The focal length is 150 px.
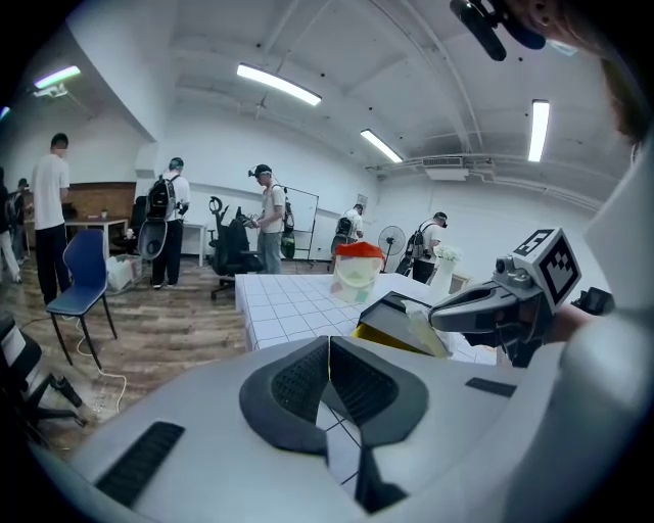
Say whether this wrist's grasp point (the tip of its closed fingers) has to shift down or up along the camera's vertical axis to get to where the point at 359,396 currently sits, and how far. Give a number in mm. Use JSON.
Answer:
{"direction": "down", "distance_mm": 25}

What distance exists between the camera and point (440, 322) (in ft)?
0.509

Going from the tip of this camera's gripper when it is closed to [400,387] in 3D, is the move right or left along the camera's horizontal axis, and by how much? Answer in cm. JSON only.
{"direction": "right", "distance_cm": 2.1}

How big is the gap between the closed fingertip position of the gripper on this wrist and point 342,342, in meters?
0.015

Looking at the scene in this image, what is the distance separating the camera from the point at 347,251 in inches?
21.84

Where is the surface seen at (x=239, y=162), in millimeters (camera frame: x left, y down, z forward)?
(1778, -1979, 2541)

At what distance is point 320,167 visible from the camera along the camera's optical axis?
349.3cm

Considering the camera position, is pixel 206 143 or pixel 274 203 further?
pixel 206 143

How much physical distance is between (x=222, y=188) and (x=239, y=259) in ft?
6.761

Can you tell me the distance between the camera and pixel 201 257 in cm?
235.0

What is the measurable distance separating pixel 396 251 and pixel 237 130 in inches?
182.72

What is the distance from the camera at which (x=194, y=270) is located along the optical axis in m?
2.139

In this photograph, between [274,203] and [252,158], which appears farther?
[252,158]

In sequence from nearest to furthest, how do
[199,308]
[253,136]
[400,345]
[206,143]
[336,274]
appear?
1. [400,345]
2. [336,274]
3. [199,308]
4. [206,143]
5. [253,136]

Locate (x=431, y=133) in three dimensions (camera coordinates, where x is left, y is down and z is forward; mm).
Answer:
(-2215, -2747, 2359)

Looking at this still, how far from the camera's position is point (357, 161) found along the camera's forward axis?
405.0 cm

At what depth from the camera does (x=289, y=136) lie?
2.874m

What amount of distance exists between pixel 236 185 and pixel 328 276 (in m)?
3.065

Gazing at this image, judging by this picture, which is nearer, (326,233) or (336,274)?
(336,274)

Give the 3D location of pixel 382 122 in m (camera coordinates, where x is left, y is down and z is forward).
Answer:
(-1.135, -2.911, 2.470)

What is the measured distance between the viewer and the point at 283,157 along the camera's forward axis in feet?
9.745

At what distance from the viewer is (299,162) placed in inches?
126.06

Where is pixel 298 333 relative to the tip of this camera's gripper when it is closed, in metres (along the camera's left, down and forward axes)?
(0.078, 0.120, 0.235)

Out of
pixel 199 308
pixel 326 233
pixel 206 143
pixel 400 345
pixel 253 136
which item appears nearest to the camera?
pixel 400 345

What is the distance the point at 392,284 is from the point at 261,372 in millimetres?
942

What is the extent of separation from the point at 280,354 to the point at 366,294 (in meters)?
0.528

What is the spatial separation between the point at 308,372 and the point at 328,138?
4.435 meters
